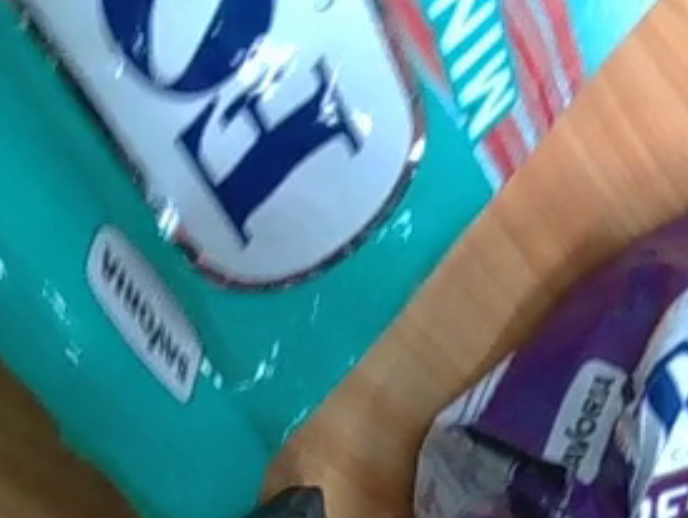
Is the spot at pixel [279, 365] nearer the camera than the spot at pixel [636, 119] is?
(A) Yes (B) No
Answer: (A) Yes
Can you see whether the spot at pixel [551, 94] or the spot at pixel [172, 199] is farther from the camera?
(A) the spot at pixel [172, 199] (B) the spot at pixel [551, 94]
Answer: (B) the spot at pixel [551, 94]
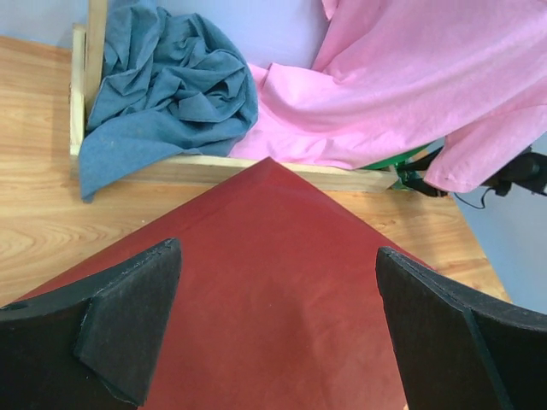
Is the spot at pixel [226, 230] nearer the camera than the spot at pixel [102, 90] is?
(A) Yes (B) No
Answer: (A) Yes
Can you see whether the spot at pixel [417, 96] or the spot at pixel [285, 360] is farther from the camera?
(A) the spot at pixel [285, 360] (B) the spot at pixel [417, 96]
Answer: (B) the spot at pixel [417, 96]
